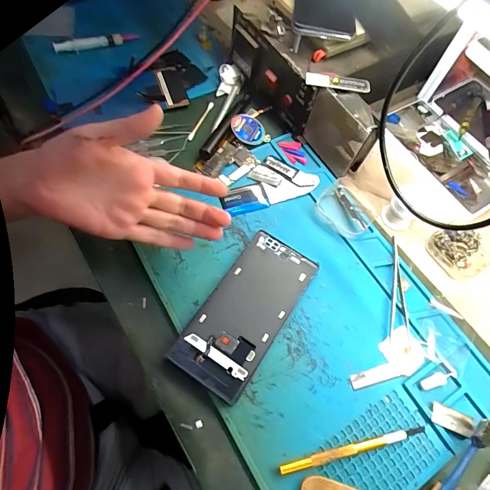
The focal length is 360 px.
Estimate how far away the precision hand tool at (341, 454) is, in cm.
30.8
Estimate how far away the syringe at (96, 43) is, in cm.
49.6
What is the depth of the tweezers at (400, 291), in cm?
38.3
